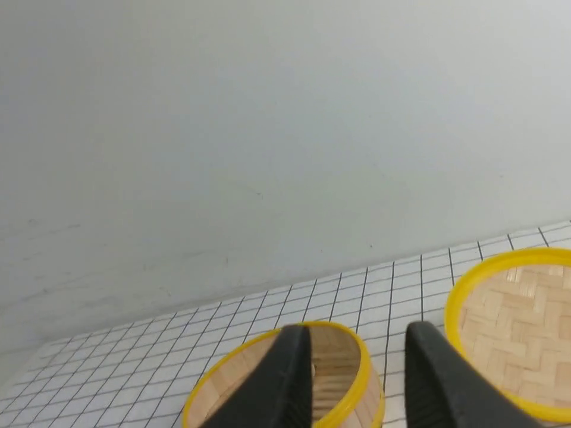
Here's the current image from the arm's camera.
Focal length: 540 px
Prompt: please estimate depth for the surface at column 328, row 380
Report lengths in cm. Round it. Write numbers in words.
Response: Sixty-four centimetres

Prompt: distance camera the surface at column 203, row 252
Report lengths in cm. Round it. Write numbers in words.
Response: One hundred one centimetres

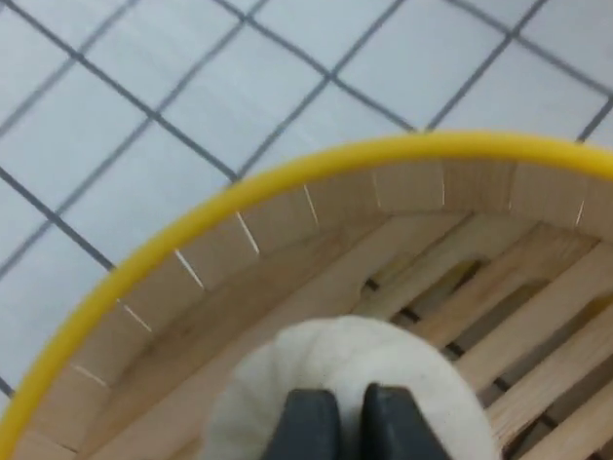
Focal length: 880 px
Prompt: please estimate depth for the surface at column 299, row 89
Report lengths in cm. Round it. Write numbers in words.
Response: Thirty-one centimetres

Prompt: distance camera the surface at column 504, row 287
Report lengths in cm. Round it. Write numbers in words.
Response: Twenty-two centimetres

